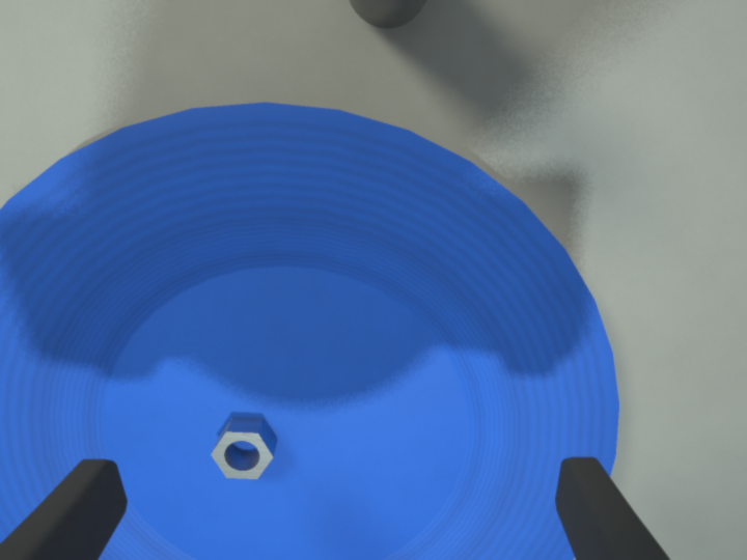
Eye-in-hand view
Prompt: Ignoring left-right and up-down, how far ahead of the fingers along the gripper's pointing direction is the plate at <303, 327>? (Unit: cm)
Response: 5.4

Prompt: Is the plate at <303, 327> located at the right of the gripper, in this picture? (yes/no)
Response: no

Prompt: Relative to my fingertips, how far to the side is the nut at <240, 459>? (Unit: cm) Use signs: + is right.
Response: -3.5

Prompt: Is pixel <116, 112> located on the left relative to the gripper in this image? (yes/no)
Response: yes

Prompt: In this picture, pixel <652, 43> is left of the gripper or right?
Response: right

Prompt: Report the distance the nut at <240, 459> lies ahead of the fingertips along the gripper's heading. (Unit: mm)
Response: 44

